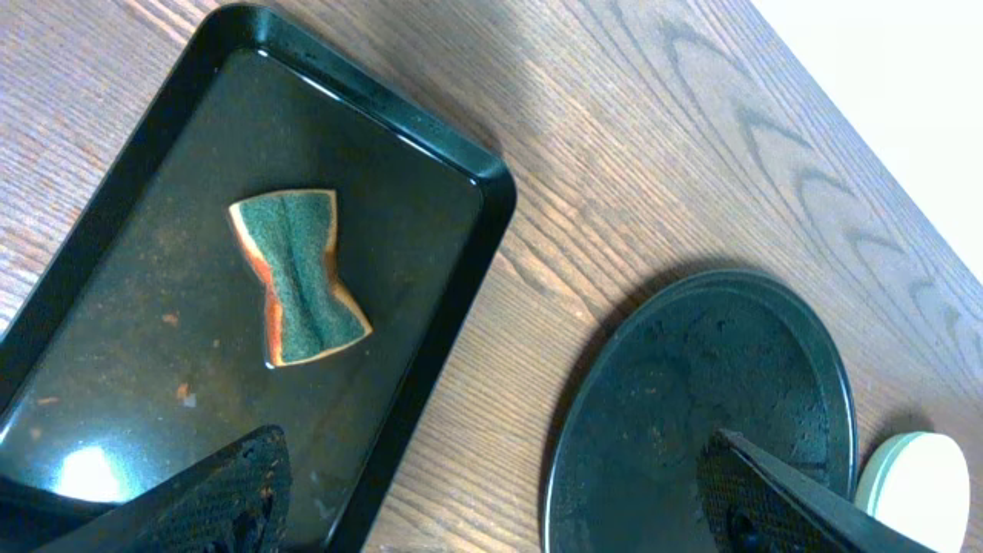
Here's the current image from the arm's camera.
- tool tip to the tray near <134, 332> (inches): 9.6
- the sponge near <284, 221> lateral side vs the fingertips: left
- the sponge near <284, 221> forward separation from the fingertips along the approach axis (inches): 6.9
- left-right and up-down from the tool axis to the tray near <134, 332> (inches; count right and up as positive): -7.3, -2.6
